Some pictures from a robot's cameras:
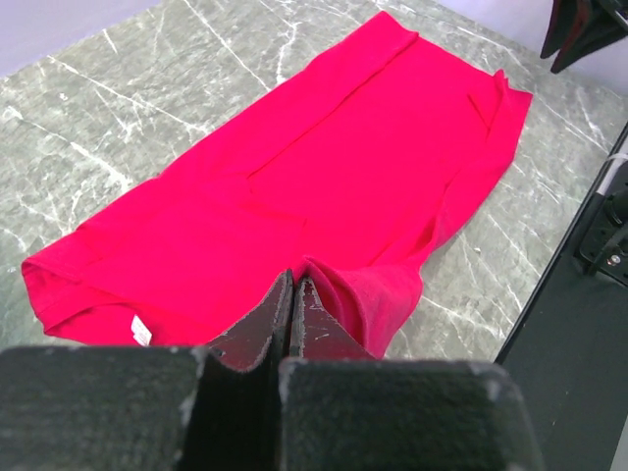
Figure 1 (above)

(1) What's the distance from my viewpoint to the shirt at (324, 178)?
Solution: 46.9 cm
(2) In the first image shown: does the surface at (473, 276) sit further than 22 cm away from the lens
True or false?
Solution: True
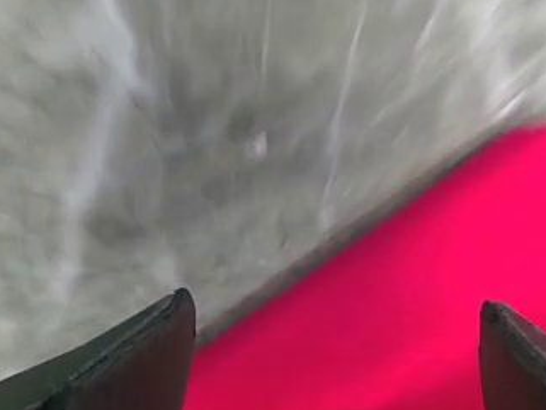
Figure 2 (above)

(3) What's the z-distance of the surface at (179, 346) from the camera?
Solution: 14.0 cm
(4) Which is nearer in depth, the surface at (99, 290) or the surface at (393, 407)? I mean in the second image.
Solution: The surface at (99, 290)
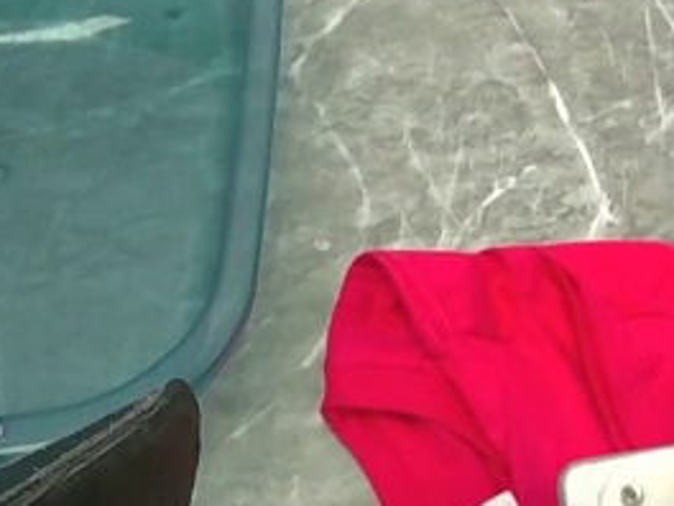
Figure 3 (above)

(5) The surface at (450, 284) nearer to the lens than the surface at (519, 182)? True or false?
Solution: True
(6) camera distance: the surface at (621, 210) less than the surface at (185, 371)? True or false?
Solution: False
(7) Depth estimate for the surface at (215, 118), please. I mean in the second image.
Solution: 19.9 cm
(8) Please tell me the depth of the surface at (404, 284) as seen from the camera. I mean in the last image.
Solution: 43.7 cm
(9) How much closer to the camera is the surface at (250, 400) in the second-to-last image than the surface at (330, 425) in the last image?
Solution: 20.5 cm
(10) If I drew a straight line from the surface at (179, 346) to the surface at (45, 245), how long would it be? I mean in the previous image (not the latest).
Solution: 6.9 cm
